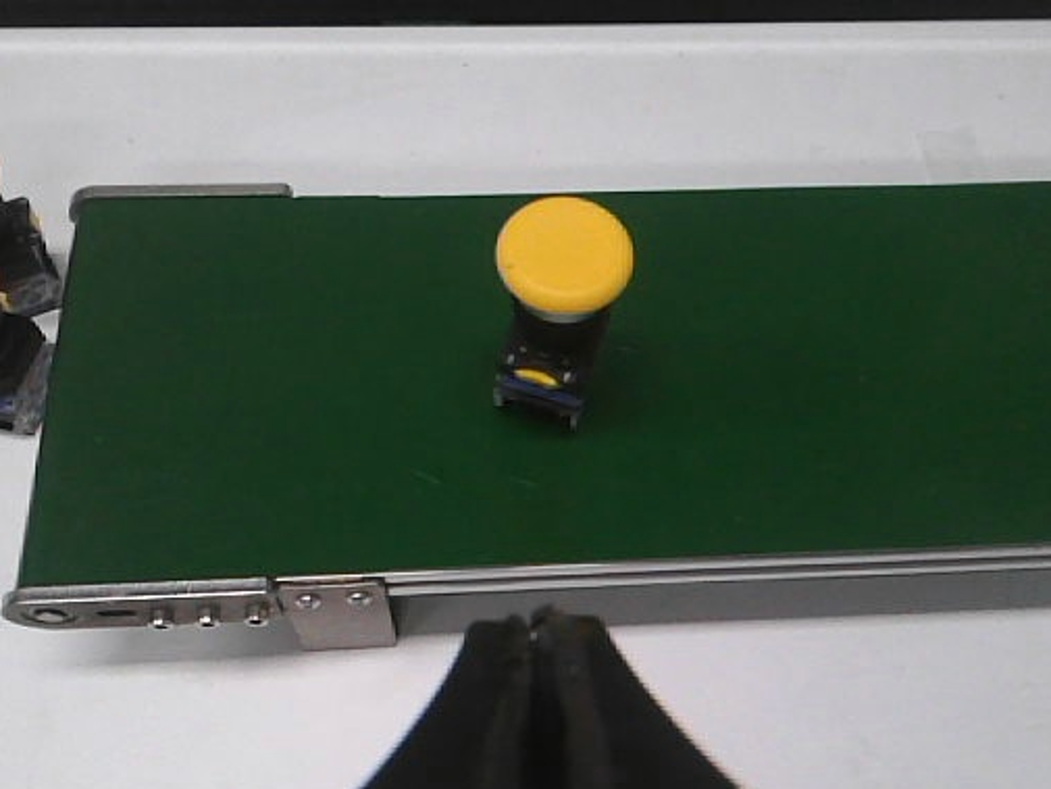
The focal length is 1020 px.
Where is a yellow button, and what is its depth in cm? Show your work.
Location: (565, 250)
Opposite edges: (496, 255), (631, 255)
Apparent size = 631 − 496 = 135 px
Physical size ≈ 3.8 cm
Depth = focal length × physical size / apparent size = 1020 × 3.8 / 135 = 28.7 cm
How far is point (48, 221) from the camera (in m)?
0.45
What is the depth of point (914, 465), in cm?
34.0
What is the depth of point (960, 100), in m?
0.51
